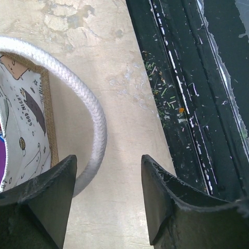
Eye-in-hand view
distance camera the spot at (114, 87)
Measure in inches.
11.9 inches.
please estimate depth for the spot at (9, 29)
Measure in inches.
12.7 inches.
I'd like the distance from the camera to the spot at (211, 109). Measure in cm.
28.4 centimeters.
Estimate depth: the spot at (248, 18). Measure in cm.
29.0 centimeters.
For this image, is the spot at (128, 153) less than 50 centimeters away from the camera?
Yep.
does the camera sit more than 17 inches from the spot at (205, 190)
Nope.
